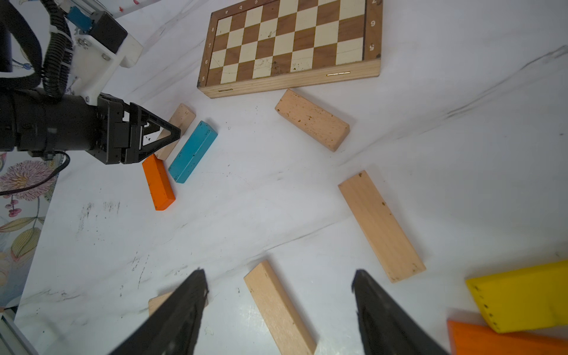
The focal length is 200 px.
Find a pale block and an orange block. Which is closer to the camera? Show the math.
Pale block: pixel (276, 307), depth ≈ 20.0 cm
Orange block: pixel (504, 338), depth ≈ 13.6 cm
Comparison: 13.6 < 20.0
Answer: orange block
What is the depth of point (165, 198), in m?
0.29
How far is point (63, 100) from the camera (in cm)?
19.2
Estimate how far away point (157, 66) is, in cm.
39.3
